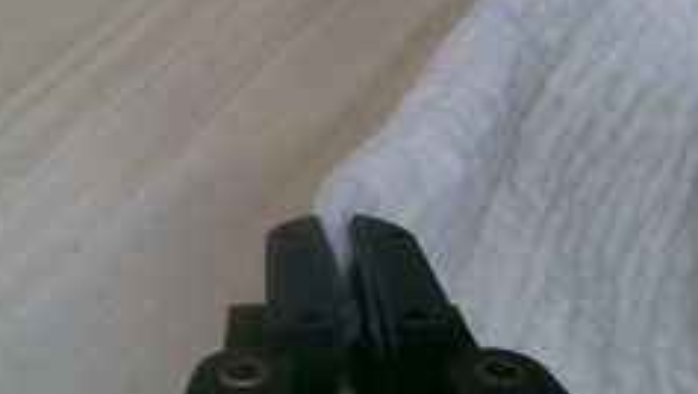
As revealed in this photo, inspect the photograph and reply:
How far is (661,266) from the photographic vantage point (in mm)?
193

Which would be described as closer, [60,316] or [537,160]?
[60,316]

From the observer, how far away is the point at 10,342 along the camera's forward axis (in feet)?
0.373

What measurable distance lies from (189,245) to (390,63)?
95 mm

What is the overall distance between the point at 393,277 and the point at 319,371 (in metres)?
0.018

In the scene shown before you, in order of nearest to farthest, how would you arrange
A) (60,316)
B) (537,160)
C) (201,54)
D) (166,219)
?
1. (60,316)
2. (166,219)
3. (201,54)
4. (537,160)

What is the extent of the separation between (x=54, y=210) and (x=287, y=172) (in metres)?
0.058

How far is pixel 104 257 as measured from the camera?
131 mm

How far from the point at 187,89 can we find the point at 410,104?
0.062 m

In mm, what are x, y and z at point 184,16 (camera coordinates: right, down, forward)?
(-46, -51, 177)

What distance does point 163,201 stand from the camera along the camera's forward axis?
144mm

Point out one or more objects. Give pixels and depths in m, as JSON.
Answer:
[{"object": "white towel", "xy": [596, 186], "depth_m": 0.201}]

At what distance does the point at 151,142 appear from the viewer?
0.496 feet

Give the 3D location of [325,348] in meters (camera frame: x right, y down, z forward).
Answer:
(-0.003, 0.019, 0.077)

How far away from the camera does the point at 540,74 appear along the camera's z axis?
0.217 m

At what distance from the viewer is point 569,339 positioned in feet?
0.534

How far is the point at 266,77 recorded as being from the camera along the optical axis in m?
0.178

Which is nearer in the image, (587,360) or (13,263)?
(13,263)
